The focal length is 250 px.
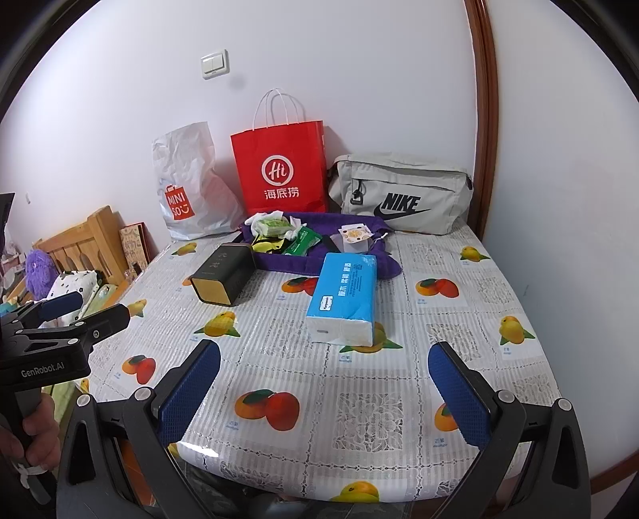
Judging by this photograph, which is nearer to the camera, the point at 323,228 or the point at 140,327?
the point at 140,327

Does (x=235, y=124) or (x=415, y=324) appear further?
(x=235, y=124)

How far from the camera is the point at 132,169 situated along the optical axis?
2.290 ft

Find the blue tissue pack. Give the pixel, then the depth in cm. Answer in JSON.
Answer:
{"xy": [344, 297], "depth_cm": 33.7}

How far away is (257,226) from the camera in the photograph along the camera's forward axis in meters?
0.552

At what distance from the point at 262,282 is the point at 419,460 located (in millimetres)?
406

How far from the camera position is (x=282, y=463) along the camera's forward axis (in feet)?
0.679

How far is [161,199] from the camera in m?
0.590

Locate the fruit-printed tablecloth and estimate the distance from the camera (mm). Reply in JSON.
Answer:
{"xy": [359, 415], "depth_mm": 251}

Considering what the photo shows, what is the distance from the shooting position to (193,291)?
0.470 meters

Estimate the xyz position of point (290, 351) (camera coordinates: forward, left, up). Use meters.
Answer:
(0.337, 0.048, -0.116)

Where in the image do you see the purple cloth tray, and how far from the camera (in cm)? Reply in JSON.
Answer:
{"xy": [279, 265], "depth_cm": 49.2}

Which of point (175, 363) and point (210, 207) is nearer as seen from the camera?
point (175, 363)

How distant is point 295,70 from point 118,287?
43.15 inches

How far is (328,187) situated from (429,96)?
42.6cm

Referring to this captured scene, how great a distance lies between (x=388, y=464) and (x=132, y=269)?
1074 millimetres

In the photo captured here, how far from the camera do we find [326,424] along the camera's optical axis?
24.6cm

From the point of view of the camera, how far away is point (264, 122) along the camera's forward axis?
2.037ft

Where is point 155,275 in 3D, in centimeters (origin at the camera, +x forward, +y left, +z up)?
(53.2, 44.1, -1.1)

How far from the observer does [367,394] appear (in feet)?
0.902
